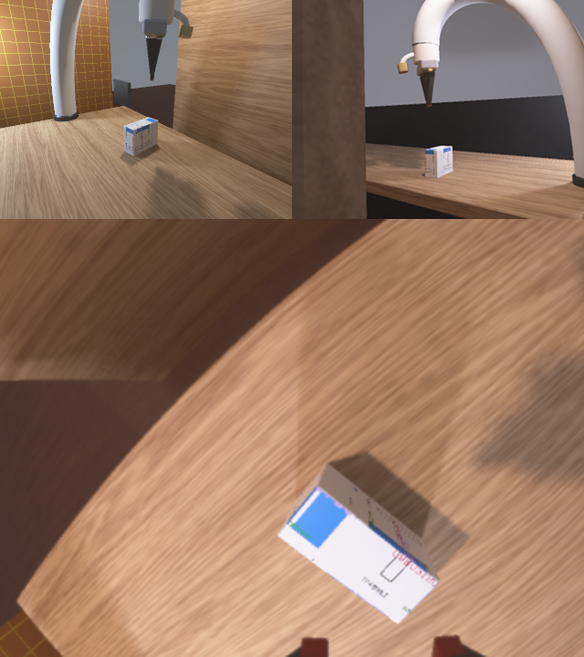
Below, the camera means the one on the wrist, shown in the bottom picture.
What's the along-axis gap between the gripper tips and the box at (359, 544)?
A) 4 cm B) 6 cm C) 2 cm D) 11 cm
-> D
